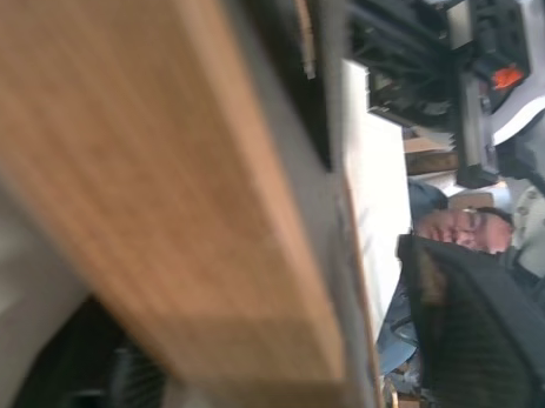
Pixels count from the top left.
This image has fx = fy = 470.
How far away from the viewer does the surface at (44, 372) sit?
Approximately 63mm.
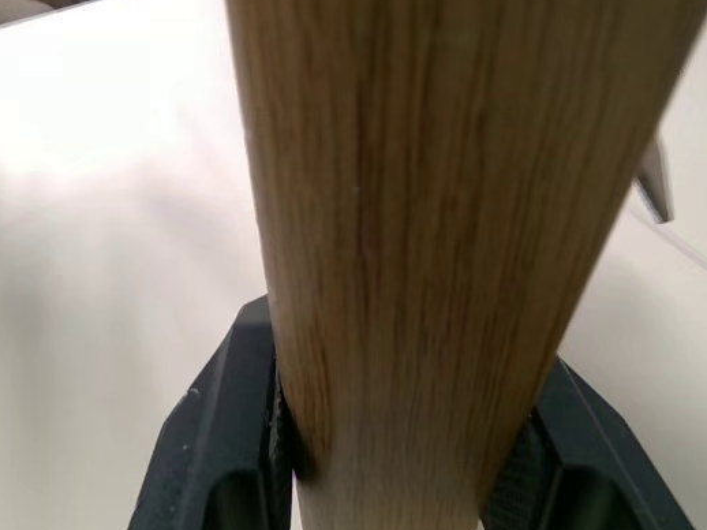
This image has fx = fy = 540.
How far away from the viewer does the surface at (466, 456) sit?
Approximately 65mm.
